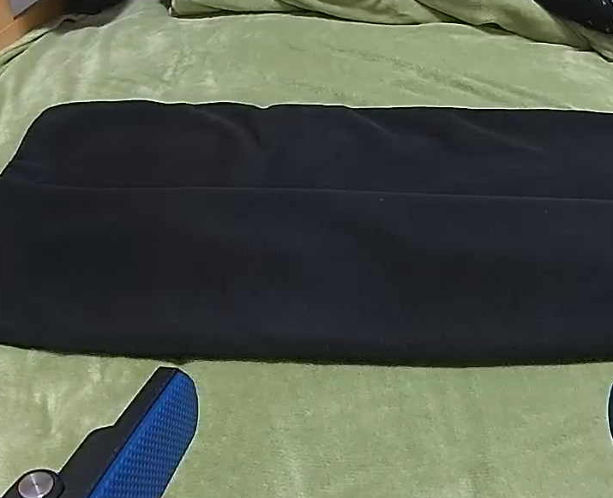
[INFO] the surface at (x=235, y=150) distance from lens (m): 0.50
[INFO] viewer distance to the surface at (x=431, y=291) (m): 0.35
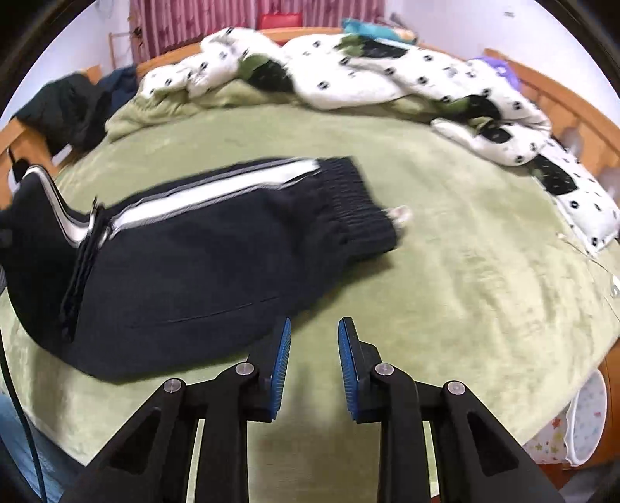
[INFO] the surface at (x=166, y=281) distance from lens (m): 0.22
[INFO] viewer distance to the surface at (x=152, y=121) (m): 0.55
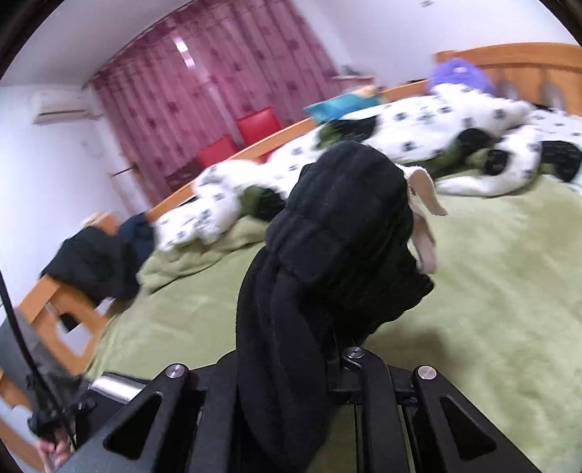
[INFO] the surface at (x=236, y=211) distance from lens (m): 0.73
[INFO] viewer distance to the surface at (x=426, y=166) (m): 0.52
